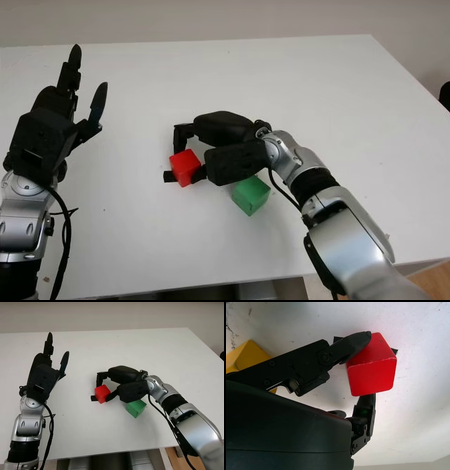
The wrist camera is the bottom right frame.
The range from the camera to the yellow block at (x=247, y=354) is 5.1 inches.
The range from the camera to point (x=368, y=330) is 5.9 inches.
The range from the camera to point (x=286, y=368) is 3.0 inches.
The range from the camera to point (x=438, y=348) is 7.2 inches.
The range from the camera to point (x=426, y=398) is 10.6 inches.
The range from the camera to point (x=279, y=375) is 2.9 inches.
